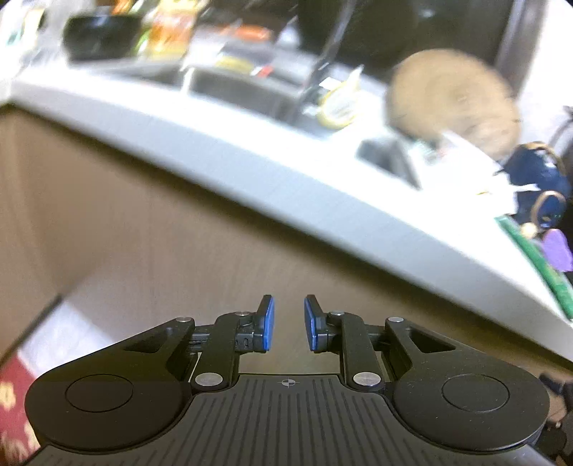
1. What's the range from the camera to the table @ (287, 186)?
roughly 9 in
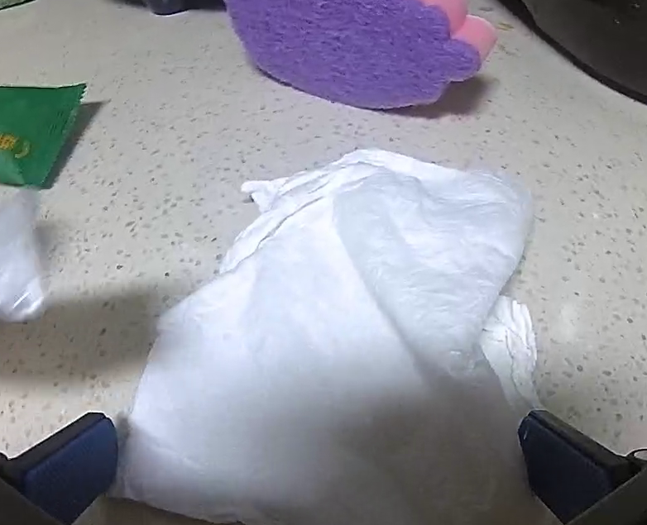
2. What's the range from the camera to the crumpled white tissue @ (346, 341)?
roughly 6 in
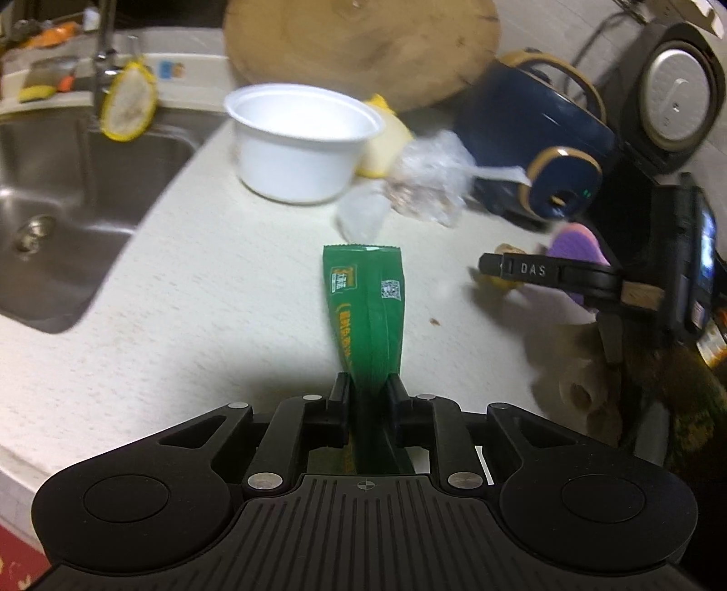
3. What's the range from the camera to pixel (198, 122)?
roughly 16 in
